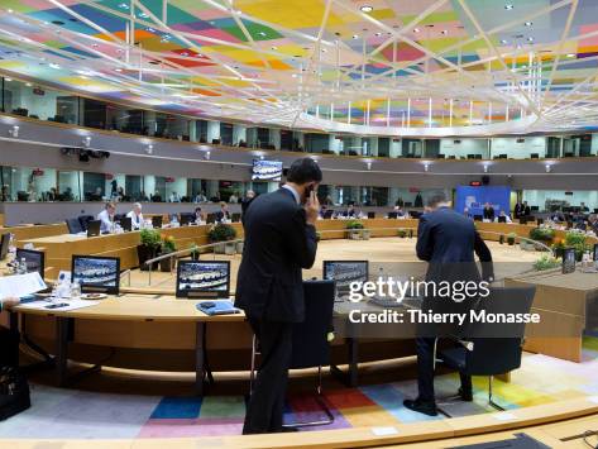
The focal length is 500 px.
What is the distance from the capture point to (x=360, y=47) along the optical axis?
12796 millimetres

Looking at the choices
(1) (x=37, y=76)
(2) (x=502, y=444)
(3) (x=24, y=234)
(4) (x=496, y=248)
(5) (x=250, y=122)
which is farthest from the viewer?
(5) (x=250, y=122)

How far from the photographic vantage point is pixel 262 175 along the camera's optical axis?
23.0m

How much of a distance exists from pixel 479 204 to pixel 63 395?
82.4ft

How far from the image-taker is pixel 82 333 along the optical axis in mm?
4500

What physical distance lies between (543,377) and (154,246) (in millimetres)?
8303

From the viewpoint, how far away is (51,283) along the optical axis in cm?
497

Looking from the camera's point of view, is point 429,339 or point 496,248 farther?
point 496,248

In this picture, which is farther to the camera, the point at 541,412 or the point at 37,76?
the point at 37,76

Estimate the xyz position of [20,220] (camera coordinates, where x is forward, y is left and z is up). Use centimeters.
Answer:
(1434, 824, 11)

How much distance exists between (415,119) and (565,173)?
25.1ft

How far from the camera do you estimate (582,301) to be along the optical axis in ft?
17.5

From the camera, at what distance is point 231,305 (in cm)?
420

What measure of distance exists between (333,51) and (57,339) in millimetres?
11022

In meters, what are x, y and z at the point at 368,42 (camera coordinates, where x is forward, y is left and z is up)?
(12.30, -1.67, 4.41)

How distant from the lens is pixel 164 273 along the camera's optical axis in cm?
1110

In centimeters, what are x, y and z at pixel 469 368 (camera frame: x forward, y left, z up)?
(376, -124, -105)

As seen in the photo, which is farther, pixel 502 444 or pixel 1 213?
pixel 1 213

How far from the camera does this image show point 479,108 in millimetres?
22206

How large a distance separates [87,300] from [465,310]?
320 cm

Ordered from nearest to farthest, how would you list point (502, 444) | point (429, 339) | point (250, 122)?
point (502, 444), point (429, 339), point (250, 122)

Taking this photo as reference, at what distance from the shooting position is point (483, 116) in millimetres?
25077

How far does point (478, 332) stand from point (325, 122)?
2016cm
